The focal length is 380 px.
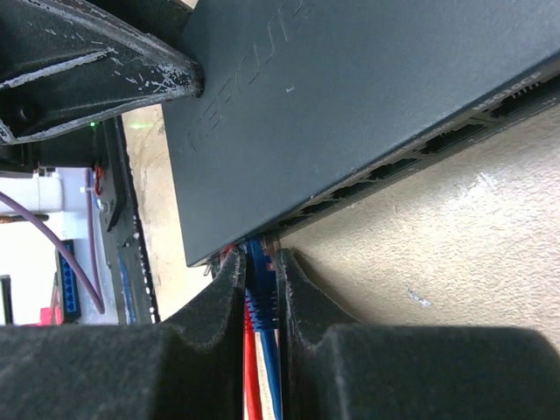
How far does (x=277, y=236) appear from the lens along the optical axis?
14.8cm

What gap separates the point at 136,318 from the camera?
34.5cm

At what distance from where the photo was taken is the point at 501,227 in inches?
3.39

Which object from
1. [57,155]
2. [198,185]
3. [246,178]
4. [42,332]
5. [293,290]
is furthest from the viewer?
[57,155]

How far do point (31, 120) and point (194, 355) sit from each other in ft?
0.504

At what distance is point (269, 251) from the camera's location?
14.5cm

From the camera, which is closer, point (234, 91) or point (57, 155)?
point (234, 91)

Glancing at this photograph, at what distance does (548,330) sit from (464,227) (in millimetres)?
27

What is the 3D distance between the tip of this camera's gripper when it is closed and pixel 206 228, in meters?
0.031

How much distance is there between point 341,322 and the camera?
79mm

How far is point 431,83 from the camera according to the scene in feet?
0.247

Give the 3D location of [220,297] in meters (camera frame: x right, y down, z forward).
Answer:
(-0.015, 0.021, 0.092)

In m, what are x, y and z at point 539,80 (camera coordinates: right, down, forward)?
(0.043, -0.022, 0.065)

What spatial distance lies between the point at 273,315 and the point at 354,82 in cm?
8.3

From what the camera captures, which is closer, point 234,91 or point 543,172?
point 543,172

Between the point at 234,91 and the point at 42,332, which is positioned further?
the point at 234,91

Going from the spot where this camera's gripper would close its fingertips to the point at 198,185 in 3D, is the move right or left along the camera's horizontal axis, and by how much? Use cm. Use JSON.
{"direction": "left", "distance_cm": 2.7}

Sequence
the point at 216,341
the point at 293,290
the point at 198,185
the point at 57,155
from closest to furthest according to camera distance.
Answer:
the point at 216,341, the point at 293,290, the point at 198,185, the point at 57,155

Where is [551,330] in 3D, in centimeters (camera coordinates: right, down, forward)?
(5.6, 2.5, 7.9)

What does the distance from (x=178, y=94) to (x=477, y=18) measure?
112mm

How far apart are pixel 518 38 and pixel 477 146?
0.101ft

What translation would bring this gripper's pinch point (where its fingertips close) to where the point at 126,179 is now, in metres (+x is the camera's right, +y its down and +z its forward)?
(-0.140, -0.057, 0.210)

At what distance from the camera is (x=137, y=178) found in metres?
0.335

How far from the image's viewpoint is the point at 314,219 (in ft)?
0.434

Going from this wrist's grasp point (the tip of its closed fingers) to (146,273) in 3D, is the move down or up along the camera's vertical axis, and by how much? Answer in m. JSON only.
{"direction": "down", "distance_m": 0.026}

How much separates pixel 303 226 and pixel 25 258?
2670 mm

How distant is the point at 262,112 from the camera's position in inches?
4.72
